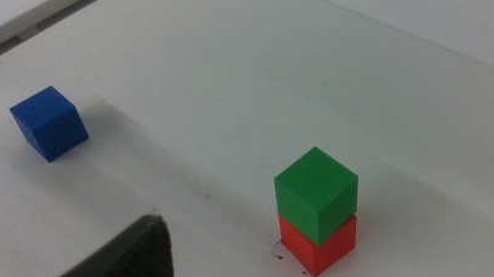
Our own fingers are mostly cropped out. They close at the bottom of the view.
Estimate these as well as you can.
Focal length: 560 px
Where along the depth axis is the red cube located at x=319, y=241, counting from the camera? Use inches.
18.3 in.

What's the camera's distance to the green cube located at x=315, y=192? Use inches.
17.3 in.

